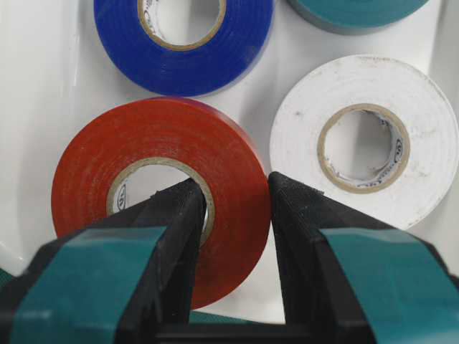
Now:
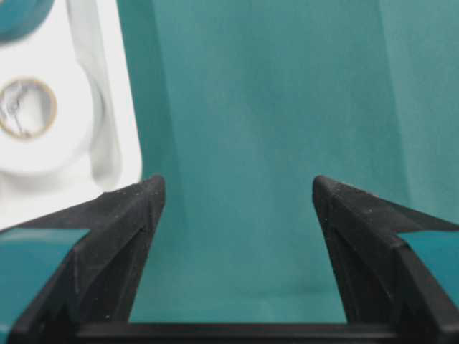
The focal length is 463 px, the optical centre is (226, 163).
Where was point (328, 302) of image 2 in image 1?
out of view
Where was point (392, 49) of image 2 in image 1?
out of view
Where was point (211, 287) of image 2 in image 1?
out of view
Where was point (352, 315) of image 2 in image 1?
on the gripper
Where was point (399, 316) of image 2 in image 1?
on the gripper
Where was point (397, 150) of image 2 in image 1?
out of view
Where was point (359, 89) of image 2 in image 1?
out of view
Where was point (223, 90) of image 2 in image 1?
out of view
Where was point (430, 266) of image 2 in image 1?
on the gripper
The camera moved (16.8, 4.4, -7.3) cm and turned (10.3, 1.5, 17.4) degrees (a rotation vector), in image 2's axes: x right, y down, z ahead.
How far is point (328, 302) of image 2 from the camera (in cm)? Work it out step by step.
Match in image 1: out of view, so can't triangulate
Depth by eye ≈ 26.6 cm
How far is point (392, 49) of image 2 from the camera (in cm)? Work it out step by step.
Match in image 1: out of view, so can't triangulate
Depth by eye ≈ 26.8 cm
